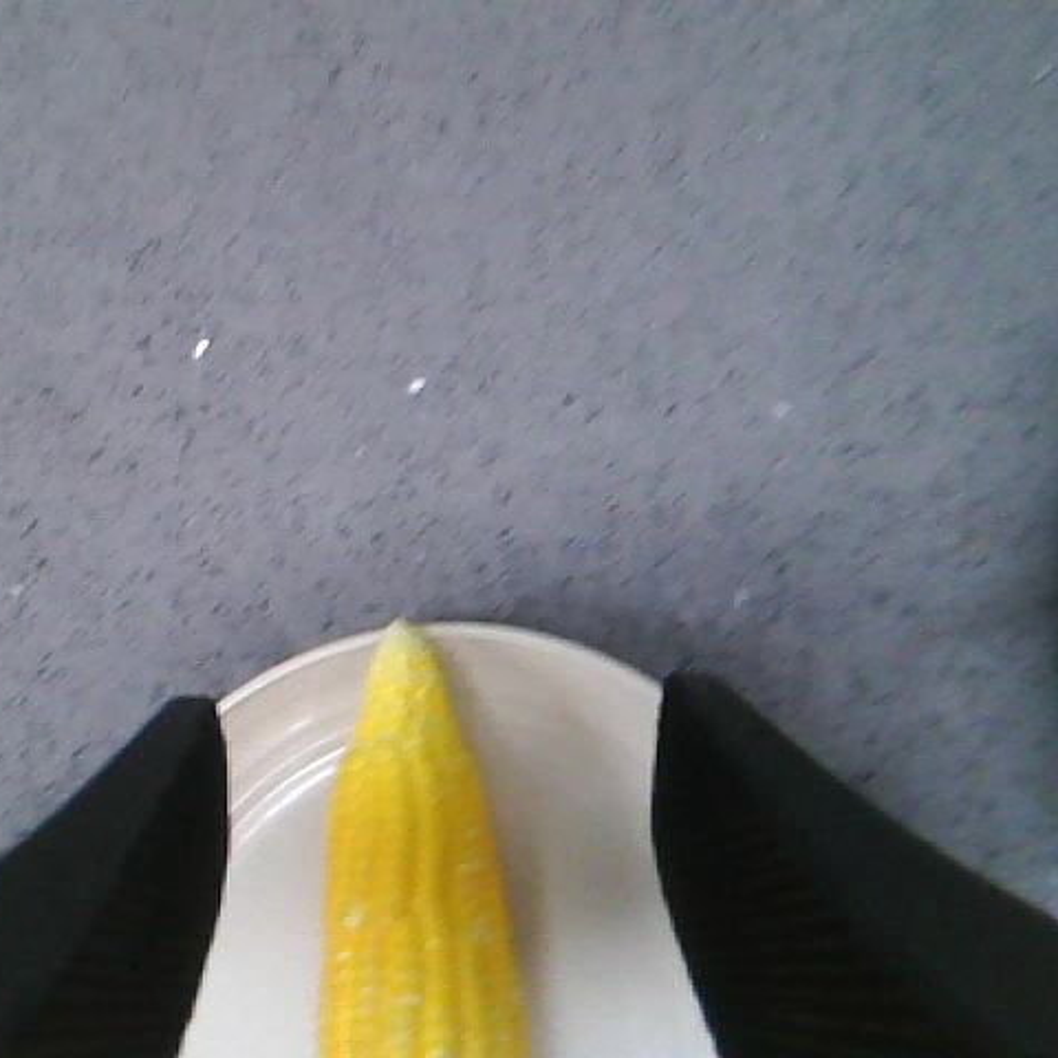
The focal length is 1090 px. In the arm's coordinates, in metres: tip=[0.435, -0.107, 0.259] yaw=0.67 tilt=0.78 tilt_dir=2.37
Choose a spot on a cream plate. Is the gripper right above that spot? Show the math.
Cream plate: at (583, 794)
Where the gripper would land: (504, 855)
Gap right in the image: about 0.020 m
Gap up in the image: about 0.016 m
Image right, in the arm's axes = (cos(yaw), sin(yaw)) = (cos(0.67), sin(0.67)) = (0.784, 0.621)
Image up, in the arm's axes = (-sin(yaw), cos(yaw)) = (-0.621, 0.784)
Move = gap right * image right + gap up * image up = 0.020 * (0.784, 0.621) + 0.016 * (-0.621, 0.784) = (0.006, 0.025) m
New position = tip + move = (0.435, -0.107) + (0.006, 0.025) = (0.441, -0.082) m
Distance to move = sqrt(0.006^2 + 0.025^2) = 0.026 m
Lined up (within 0.02 m)? 0.026 >= 0.02, so no
